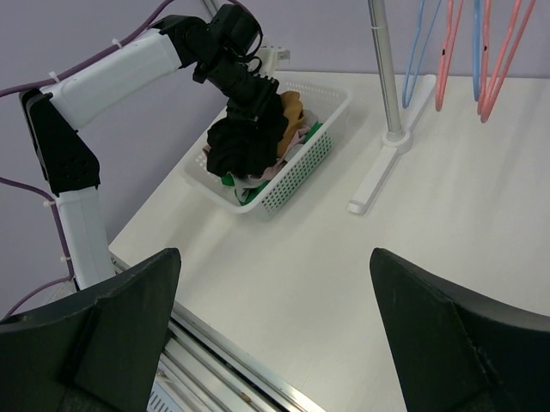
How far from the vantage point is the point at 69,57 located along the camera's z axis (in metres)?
0.730

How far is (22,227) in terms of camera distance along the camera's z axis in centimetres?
75.7

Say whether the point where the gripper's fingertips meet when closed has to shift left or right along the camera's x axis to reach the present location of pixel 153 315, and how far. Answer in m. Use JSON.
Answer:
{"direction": "left", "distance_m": 0.042}

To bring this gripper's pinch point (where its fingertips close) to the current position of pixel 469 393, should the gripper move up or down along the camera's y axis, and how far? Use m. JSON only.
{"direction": "down", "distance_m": 0.021}

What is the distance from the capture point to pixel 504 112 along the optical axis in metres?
0.622

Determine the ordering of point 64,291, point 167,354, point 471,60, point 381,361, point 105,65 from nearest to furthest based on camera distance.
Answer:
1. point 105,65
2. point 381,361
3. point 167,354
4. point 471,60
5. point 64,291

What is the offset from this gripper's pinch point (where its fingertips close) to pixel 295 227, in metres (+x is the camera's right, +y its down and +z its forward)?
(0.035, 0.016, 0.513)

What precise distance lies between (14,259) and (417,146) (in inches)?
36.06

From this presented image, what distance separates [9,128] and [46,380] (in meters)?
0.832

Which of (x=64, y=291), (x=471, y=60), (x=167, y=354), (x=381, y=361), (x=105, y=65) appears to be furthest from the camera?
(x=64, y=291)

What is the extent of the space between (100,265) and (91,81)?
28.6cm

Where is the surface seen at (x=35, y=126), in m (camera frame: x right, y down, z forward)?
(-0.294, -0.101, 0.403)

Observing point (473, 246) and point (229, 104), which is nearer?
point (473, 246)

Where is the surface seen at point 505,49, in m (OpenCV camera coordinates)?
(0.414, -0.292, 0.606)

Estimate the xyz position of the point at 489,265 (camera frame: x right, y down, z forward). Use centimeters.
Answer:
(30.6, 8.1, 48.4)

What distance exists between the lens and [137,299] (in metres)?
0.104

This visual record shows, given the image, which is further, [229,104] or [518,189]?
[229,104]

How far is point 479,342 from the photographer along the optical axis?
0.069m

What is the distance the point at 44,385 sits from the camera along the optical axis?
63mm

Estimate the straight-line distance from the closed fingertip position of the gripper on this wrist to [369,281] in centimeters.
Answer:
43.1

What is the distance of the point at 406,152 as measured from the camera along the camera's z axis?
2.164ft

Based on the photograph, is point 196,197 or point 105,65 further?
point 196,197

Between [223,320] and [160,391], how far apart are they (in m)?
0.160

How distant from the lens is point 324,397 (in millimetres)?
474

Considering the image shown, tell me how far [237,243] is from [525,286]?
489 mm

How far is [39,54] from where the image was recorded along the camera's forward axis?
27.16 inches

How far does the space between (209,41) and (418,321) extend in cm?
51.7
